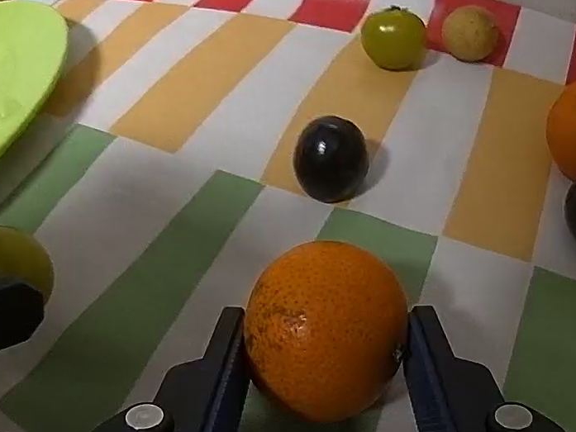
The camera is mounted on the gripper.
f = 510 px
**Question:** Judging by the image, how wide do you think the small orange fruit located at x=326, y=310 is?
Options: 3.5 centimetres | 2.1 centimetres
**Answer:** 3.5 centimetres

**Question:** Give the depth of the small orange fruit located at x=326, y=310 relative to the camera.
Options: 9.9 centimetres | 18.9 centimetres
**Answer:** 9.9 centimetres

